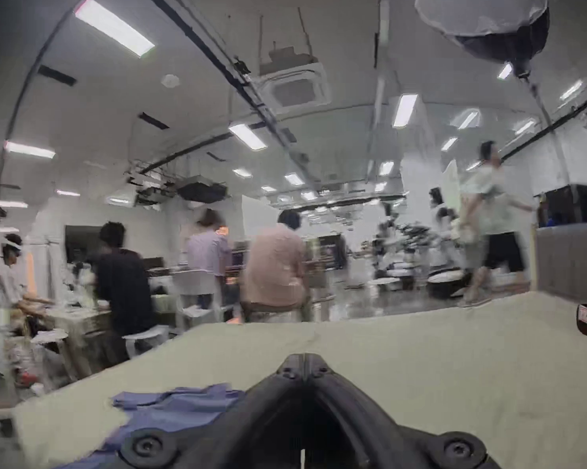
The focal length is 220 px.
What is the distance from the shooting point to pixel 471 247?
9.360ft

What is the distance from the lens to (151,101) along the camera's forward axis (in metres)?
4.445

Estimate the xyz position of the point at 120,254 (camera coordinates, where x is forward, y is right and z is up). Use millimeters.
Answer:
(1201, -1133, -97)

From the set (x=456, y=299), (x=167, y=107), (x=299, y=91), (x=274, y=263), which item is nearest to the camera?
(x=274, y=263)

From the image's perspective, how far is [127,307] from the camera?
3.654 ft

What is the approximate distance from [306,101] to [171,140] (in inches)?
205.35

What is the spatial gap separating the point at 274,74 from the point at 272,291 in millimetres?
2838

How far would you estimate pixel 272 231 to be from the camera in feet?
5.230

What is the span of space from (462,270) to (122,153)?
9313 mm

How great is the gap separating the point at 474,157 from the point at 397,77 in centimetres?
374.4

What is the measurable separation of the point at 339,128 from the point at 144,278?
702.5 cm

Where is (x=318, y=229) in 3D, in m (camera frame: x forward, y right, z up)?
(8.379, 0.912, 0.177)

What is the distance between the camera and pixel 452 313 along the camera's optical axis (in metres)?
0.808

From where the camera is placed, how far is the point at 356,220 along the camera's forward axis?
787.6cm

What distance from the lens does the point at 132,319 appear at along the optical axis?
3.670ft

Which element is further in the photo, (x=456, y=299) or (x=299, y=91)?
(x=299, y=91)

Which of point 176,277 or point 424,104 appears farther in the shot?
point 424,104

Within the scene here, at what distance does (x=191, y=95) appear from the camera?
4652 mm

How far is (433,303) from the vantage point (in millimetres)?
2410

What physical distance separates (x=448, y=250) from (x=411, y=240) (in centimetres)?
81.9

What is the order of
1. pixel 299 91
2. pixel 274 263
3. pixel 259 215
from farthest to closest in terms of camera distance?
1. pixel 259 215
2. pixel 299 91
3. pixel 274 263

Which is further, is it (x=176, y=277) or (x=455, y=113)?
(x=455, y=113)

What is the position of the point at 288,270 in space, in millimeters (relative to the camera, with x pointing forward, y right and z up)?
(1497, -35, -240)
